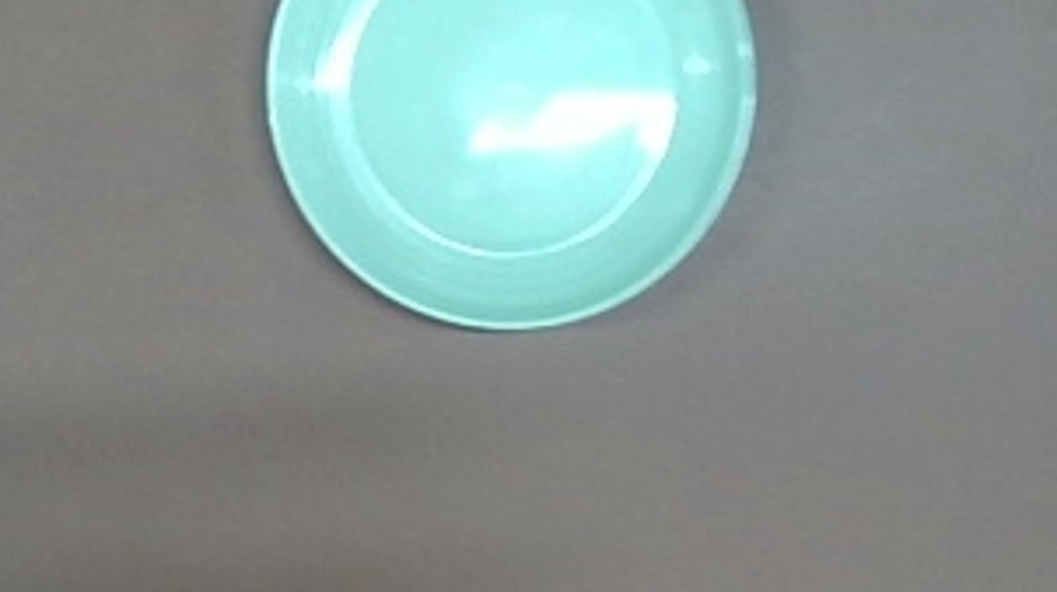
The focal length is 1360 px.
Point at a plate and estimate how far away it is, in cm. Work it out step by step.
Position in the image: (509, 61)
Endpoints: (267, 82), (754, 82)
Span in pixels = 754 - 267 = 487 px
Real span ≈ 19.8 cm
Distance = focal length · real span / span in pixels = 1360 · 19.8 / 487 = 55.3 cm
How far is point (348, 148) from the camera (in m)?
0.570
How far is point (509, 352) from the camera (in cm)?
58.6
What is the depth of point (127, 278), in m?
0.584
